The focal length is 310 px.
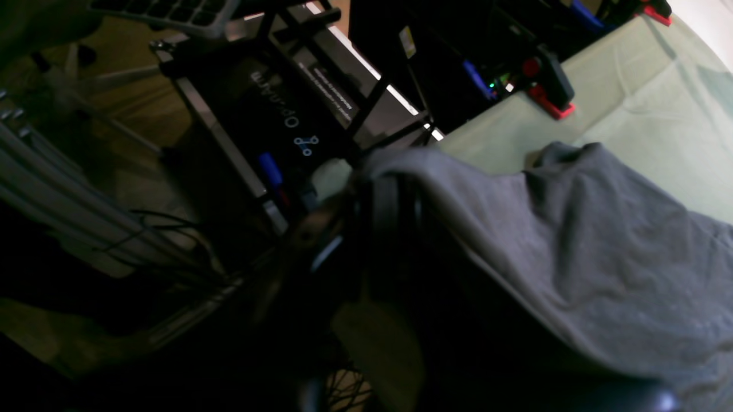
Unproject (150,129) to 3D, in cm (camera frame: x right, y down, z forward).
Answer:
(-95.7, -34.4, 133.3)

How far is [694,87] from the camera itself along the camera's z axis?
1.505ft

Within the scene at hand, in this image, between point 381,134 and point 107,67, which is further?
point 107,67

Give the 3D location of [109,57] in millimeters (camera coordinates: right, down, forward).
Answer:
(-1236, -714, 1440)

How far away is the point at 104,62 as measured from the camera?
142.7 cm

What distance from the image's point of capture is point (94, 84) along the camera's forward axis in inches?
52.62

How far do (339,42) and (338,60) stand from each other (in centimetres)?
10.3

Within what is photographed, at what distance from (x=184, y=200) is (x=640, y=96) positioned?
1.35 metres

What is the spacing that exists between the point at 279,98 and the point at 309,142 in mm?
202

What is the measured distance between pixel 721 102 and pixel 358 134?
28.94 inches

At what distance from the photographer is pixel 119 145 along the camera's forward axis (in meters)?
1.29

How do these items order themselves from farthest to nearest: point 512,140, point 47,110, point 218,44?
point 47,110 → point 218,44 → point 512,140

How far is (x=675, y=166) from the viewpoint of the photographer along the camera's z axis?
39.0 cm

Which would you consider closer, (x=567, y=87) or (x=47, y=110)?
(x=567, y=87)

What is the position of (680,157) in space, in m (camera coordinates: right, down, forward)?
(0.399, -0.067, 0.397)

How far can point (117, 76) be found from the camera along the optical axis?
1.37m

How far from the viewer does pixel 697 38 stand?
0.52m

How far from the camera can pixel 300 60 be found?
3.483 feet

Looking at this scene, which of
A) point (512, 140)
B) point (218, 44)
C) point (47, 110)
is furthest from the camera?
point (47, 110)

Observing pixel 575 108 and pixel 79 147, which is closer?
pixel 575 108

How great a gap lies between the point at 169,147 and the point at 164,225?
356 millimetres

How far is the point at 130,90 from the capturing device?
4.652 feet

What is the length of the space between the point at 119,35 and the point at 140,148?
0.70 m
